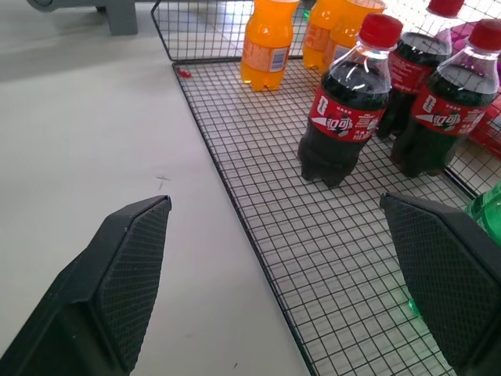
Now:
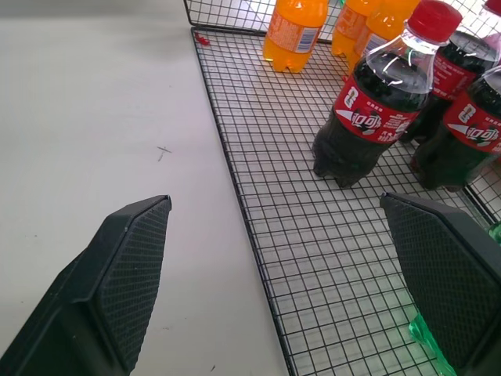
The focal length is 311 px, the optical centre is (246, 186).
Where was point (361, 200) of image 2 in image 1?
[349, 196]
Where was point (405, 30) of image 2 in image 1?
[358, 41]
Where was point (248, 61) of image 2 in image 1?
[228, 86]
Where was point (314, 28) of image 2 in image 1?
[283, 48]
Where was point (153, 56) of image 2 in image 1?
[141, 95]
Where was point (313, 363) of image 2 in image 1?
[325, 349]
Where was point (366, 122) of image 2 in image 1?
[340, 125]
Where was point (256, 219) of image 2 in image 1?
[255, 227]
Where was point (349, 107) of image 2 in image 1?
[322, 114]
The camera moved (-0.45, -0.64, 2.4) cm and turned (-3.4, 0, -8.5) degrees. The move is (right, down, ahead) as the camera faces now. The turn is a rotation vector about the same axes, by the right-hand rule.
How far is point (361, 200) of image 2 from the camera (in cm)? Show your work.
In image 1: (349, 196)
Lens distortion: small
Corrected for the turn = (349, 196) rotated by (3.4, 0, 8.5) degrees = (348, 193)
Disparity in x = 348 − 361 = -13 px
Pixels from centre = 348 − 246 = 102 px
Depth = (focal length × move right − pixels from centre × move ahead) ÷ disparity = (311 × (-0.45) − 102 × 2.4) ÷ (-13) = (-139.95 − 244.8) ÷ (-13) = -384.75 ÷ (-13) = 29.6 cm
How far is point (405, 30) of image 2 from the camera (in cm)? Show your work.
In image 1: (358, 41)
Lens distortion: small
Corrected for the turn = (358, 41) rotated by (3.4, 0, 8.5) degrees = (383, 37)
Disparity in x = 383 − 405 = -22 px
Pixels from centre = 383 − 246 = 137 px
Depth = (focal length × move right − pixels from centre × move ahead) ÷ disparity = (311 × (-0.45) − 137 × 2.4) ÷ (-22) = (-139.95 − 328.8) ÷ (-22) = -468.75 ÷ (-22) = 21.3 cm
